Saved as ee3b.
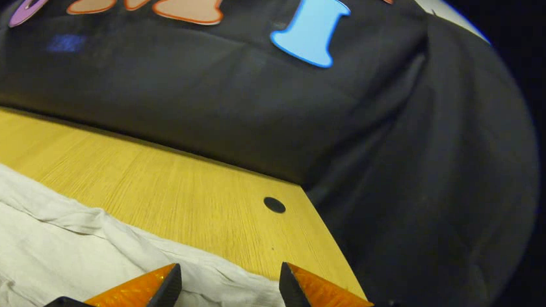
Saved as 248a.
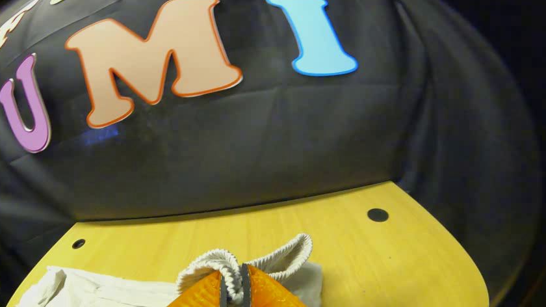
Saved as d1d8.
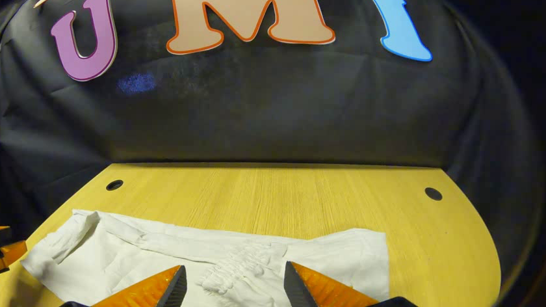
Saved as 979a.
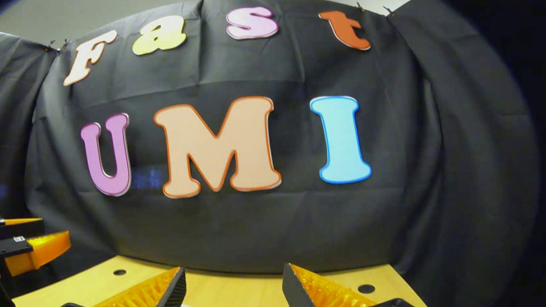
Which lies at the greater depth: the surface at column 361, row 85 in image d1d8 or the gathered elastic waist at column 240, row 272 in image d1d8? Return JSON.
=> {"estimate": "surface at column 361, row 85 in image d1d8"}
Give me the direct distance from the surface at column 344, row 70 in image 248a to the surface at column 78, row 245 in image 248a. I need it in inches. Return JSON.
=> {"estimate_in": 36.0}
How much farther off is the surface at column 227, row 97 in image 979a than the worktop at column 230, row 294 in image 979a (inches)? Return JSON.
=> {"estimate_in": 6.7}
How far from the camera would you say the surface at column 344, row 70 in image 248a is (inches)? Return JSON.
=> {"estimate_in": 18.9}
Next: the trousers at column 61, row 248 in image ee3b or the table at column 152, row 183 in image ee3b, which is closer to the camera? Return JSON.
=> {"estimate": "trousers"}
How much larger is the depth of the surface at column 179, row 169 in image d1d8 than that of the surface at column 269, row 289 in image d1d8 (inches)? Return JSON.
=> {"estimate_in": 16.0}
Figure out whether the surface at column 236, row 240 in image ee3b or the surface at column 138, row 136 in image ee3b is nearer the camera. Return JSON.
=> {"estimate": "surface at column 236, row 240 in image ee3b"}
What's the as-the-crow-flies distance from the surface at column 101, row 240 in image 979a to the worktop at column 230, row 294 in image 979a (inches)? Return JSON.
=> {"estimate_in": 28.1}
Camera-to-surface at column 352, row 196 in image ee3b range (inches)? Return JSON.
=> {"estimate_in": 28.9}
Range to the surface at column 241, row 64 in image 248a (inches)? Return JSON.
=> {"estimate_in": 17.1}
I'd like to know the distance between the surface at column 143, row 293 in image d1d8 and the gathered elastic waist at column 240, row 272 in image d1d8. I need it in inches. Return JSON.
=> {"estimate_in": 5.7}
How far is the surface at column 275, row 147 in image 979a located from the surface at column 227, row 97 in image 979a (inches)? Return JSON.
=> {"estimate_in": 9.2}
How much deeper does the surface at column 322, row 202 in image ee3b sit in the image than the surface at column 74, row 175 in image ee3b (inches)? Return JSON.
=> {"estimate_in": 18.9}
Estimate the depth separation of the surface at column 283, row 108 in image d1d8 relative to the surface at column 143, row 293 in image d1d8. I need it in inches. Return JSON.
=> {"estimate_in": 16.5}
